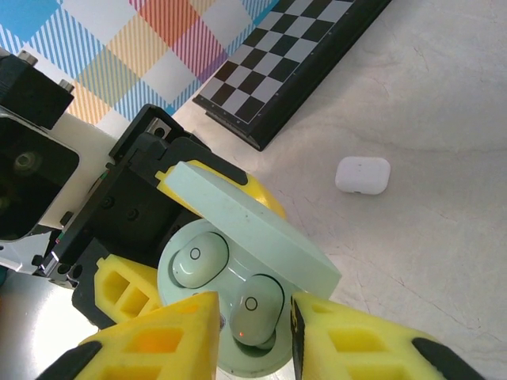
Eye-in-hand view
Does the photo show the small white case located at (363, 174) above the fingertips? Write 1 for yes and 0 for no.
1.
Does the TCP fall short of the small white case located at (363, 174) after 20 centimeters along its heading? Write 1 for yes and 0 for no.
1
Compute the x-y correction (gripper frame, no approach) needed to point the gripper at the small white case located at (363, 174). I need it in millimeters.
The gripper should go 126 millimeters right and 66 millimeters down.
